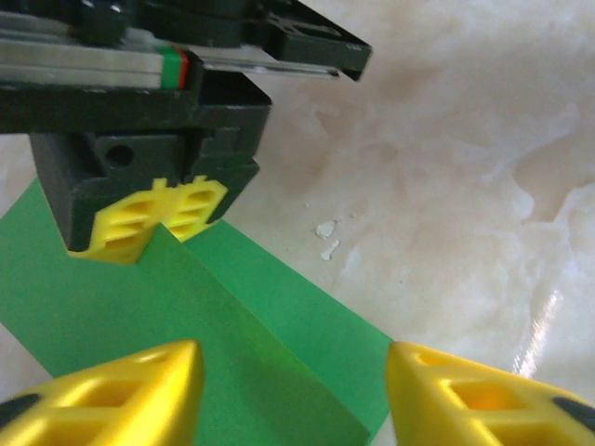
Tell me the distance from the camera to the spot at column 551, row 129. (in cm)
Approx. 16.4 cm
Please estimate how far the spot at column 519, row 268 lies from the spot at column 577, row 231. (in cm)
Approx. 2.9 cm
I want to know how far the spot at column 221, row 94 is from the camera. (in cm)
Approx. 8.8 cm
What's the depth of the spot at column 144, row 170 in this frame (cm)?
Approx. 8.9 cm
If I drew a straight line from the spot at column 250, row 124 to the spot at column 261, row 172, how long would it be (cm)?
Approx. 8.2 cm
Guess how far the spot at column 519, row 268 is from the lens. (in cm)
Approx. 14.7 cm
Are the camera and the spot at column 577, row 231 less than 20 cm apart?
Yes
